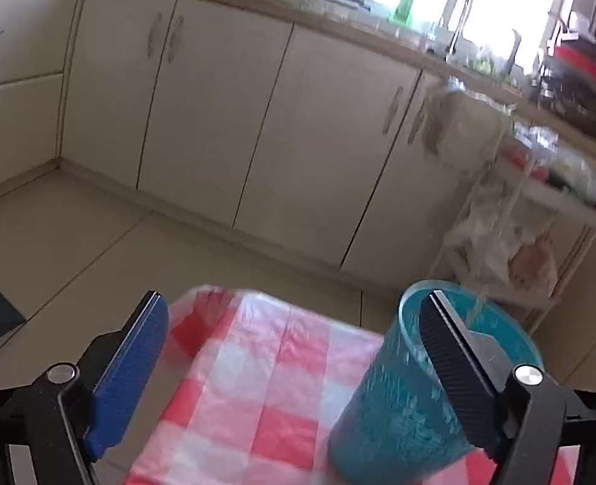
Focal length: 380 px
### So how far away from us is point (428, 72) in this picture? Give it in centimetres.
91.6

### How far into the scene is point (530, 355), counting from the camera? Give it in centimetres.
25.5

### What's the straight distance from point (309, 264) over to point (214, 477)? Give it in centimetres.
102.4

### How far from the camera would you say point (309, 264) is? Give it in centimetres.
126.7

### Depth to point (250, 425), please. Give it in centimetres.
31.0

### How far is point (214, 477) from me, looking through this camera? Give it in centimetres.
25.5

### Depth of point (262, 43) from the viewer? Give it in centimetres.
95.5

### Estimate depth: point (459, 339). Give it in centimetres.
9.3

